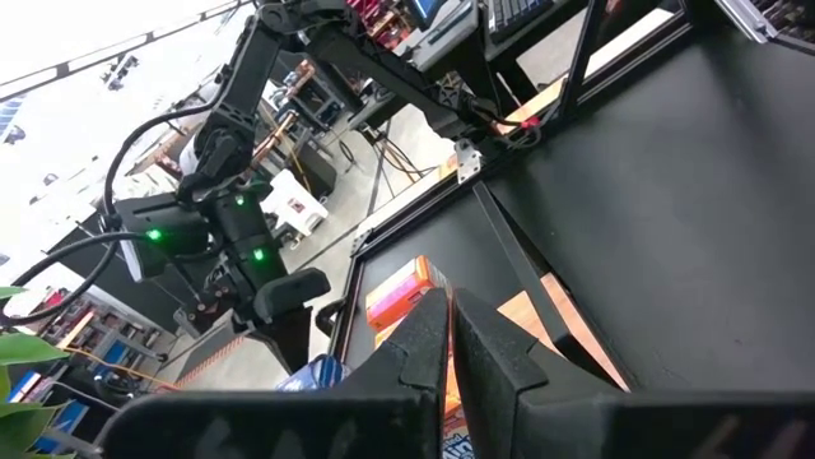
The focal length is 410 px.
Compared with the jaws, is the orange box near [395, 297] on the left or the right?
left
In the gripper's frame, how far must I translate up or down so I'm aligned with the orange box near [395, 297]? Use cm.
down: 12.7 centimetres
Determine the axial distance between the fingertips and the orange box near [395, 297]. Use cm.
23.6 centimetres
